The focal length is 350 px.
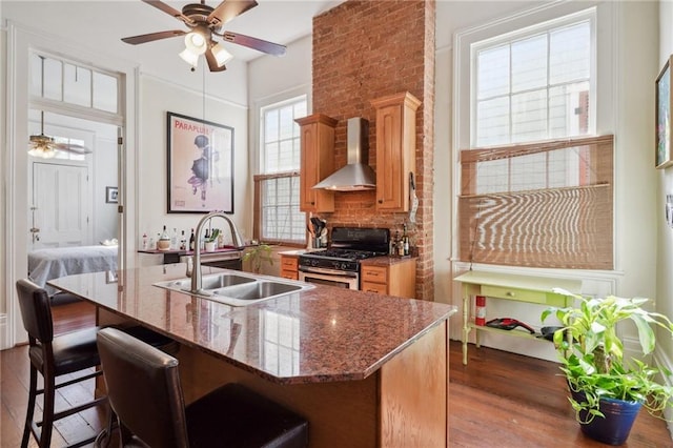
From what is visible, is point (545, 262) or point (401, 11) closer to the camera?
point (545, 262)

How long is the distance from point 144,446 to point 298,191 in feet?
13.5

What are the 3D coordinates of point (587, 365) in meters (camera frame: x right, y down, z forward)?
(1.50, 0.85, 2.12)

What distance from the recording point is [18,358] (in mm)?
3127

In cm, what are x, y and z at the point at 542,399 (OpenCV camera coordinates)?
(144, 122, 247)

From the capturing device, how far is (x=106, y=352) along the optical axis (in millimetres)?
979

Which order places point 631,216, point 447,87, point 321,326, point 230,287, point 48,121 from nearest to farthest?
point 321,326
point 230,287
point 631,216
point 447,87
point 48,121

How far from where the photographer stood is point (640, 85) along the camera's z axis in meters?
2.71

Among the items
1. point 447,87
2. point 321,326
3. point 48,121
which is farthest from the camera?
point 48,121

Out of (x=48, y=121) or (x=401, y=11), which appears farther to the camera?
(x=48, y=121)

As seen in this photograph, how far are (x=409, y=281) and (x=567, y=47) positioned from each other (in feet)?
8.28

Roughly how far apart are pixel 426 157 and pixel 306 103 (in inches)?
83.5

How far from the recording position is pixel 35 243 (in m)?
6.58

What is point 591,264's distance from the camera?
2936 mm

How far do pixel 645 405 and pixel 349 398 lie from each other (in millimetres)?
2309

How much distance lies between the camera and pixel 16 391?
2.51 m

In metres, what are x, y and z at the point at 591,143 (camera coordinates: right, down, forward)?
(2.09, -0.66, 2.90)

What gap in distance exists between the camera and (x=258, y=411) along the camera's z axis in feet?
4.00

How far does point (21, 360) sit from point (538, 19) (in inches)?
216

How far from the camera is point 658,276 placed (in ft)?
8.63

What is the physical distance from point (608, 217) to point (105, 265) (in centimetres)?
622

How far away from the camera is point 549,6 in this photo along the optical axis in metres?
3.13

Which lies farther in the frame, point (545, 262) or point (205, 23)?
point (545, 262)
